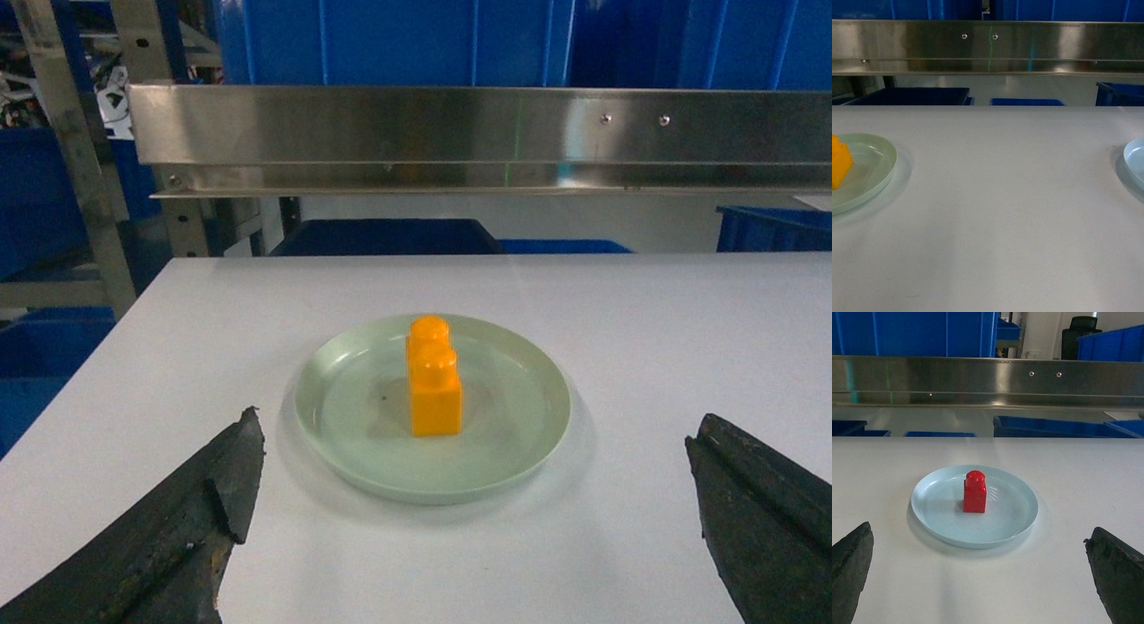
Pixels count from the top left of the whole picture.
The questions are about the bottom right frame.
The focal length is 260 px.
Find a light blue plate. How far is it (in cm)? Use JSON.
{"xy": [940, 514], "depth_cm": 36.7}
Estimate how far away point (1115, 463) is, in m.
0.519
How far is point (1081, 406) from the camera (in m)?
0.548
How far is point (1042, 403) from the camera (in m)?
0.547
